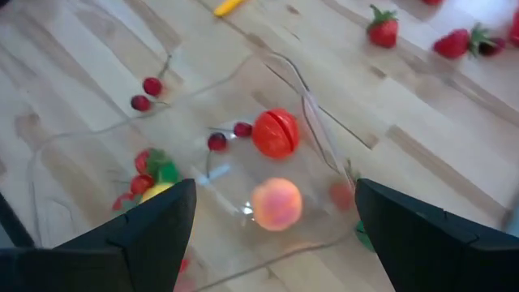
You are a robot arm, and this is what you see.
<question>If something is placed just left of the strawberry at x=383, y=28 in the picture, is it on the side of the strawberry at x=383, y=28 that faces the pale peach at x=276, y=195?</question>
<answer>yes</answer>
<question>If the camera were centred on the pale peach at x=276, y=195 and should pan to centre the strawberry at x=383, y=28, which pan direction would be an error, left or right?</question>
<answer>left</answer>
